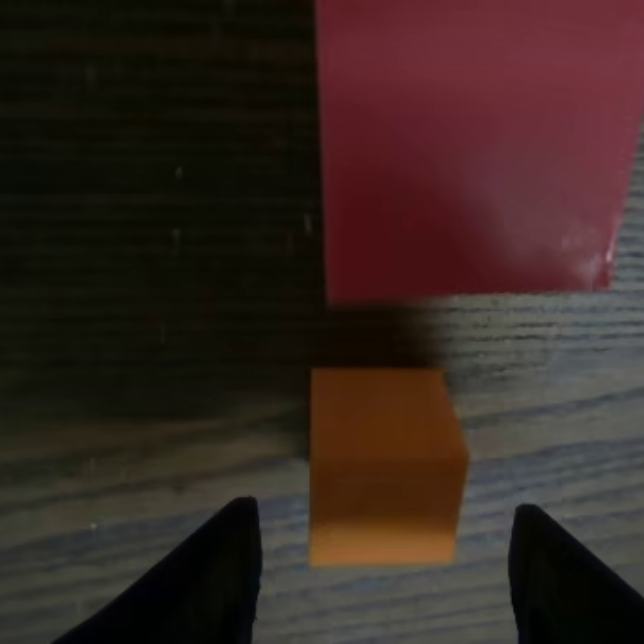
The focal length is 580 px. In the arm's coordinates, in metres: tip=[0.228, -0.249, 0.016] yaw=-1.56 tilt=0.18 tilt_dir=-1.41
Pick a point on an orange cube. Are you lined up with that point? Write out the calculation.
Orange cube: at (381, 467)
Spot straight below the gripper: (378, 537)
Offset right in the image ≈ 0.001 m
Offset up in the image ≈ 0.016 m
Image right, in the arm's axes = (cos(yaw), sin(yaw)) = (cos(-1.56), sin(-1.56)) = (0.011, -1.000)
Image up, in the arm's axes = (-sin(yaw), cos(yaw)) = (1.000, 0.011)
Move = offset right · image right + offset up · image up = 0.001 · (0.011, -1.000) + 0.016 · (1.000, 0.011) = (0.016, -0.001) m
New position = tip + move = (0.228, -0.249) + (0.016, -0.001) = (0.244, -0.250) m
Distance to move = √(0.016² + (-0.001)²) = 0.016 m
Lined up (within 0.02 m)? 0.016 < 0.02, so yes
